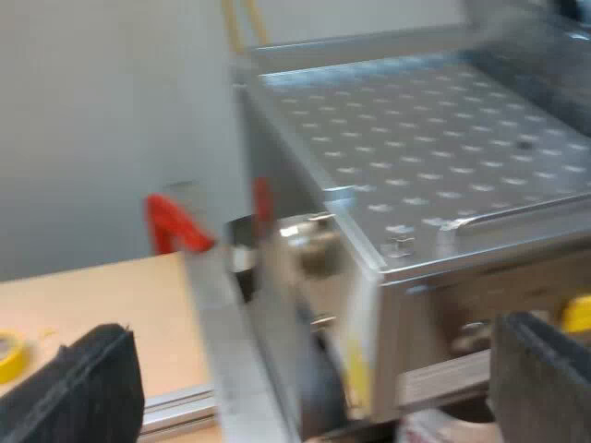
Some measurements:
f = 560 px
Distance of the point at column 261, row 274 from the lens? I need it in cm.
46.6

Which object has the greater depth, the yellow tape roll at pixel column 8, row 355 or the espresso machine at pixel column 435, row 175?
yellow tape roll

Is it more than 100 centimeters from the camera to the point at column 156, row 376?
No

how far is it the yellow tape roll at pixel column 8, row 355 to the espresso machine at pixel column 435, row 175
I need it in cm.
49.4

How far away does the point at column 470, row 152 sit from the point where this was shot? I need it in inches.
11.6

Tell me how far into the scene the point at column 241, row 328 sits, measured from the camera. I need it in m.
0.566

